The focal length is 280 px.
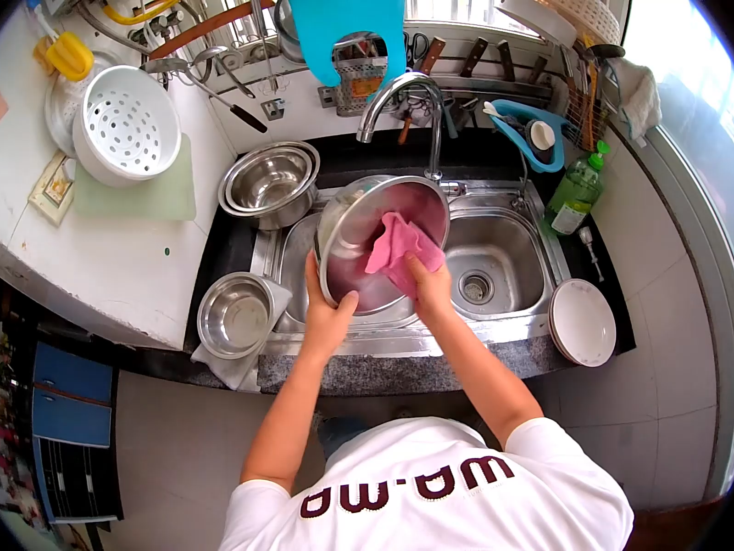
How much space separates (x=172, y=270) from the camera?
0.510 m

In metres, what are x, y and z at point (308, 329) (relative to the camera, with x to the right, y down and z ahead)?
(-0.076, 0.070, 0.360)

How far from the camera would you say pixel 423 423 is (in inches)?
15.52

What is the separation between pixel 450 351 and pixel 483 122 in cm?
68.5

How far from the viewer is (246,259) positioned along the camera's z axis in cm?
69.6

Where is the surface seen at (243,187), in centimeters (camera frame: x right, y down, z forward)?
(-32.5, -23.4, 67.1)

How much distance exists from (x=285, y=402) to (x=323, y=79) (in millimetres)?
525

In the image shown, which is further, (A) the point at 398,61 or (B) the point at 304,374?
(A) the point at 398,61

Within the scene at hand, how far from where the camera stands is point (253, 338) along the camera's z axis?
56.8 centimetres

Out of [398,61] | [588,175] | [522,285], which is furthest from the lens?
[522,285]

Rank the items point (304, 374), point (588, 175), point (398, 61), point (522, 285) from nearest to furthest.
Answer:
1. point (304, 374)
2. point (398, 61)
3. point (588, 175)
4. point (522, 285)

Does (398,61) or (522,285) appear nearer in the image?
(398,61)

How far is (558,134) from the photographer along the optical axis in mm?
502

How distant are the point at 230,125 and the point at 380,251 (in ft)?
2.131

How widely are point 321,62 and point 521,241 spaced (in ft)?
2.105

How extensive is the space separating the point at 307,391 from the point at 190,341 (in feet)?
1.246

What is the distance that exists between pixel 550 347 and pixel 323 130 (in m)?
0.827

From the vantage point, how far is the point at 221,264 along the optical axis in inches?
27.04

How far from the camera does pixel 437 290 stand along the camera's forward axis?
41.0cm

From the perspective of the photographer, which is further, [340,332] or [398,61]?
[398,61]

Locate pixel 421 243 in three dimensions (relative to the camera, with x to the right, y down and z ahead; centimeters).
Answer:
(8.6, -5.1, 43.7)

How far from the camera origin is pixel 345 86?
0.561 meters

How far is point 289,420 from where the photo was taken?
0.334 meters
